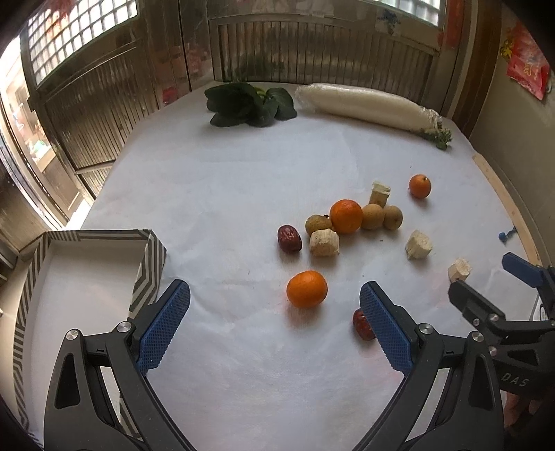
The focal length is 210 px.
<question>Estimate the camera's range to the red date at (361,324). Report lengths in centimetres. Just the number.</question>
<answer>14.6</answer>
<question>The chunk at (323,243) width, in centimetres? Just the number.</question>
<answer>2.7</answer>
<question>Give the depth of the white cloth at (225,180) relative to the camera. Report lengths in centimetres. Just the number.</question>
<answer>25.8</answer>
